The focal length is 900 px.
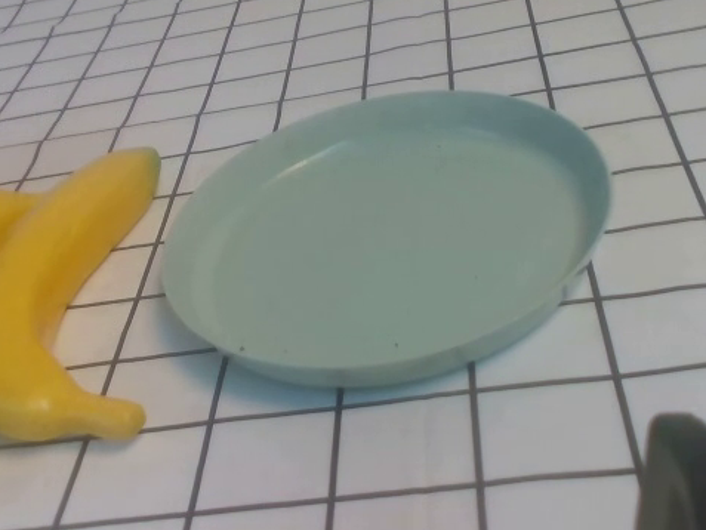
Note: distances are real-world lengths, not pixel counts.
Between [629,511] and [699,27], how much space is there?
0.328 m

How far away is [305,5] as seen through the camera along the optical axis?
656 mm

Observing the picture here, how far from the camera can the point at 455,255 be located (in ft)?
1.270

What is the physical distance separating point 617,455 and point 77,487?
0.642 ft

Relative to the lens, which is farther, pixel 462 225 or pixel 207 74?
pixel 207 74

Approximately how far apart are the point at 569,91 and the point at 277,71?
19.2cm

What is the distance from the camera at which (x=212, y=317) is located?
1.274ft

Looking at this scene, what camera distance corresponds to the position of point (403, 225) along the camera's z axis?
1.353ft

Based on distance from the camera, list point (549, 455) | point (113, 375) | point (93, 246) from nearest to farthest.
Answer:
point (549, 455)
point (113, 375)
point (93, 246)

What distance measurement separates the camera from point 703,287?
0.343m

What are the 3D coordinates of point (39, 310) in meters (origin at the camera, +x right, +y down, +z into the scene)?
(-0.133, 0.019, 0.385)

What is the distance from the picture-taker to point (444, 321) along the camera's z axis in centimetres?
35.6

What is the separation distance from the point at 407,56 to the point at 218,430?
0.300 metres

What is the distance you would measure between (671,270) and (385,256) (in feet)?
0.391

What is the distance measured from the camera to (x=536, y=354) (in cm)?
33.5

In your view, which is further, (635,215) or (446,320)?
(635,215)

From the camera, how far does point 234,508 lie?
0.310 m

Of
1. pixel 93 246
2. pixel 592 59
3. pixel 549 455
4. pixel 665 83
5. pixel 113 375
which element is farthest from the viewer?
pixel 592 59

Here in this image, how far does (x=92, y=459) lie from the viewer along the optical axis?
34.4cm

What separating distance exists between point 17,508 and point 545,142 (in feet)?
0.912

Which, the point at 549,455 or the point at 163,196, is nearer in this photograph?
the point at 549,455

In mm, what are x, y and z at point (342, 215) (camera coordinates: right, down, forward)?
(-5, -24, 430)

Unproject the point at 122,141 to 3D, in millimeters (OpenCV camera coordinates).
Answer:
(-138, -74, 549)
